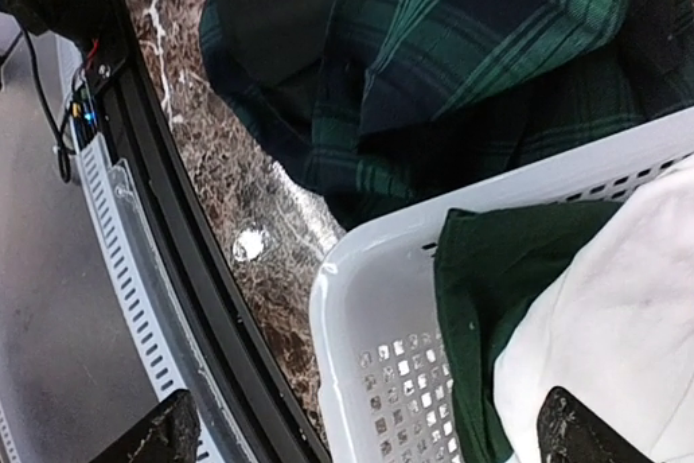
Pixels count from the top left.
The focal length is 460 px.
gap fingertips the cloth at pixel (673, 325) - 15 centimeters
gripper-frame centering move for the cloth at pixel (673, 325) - 13 centimeters right, 4 centimeters down
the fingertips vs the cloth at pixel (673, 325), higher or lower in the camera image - lower
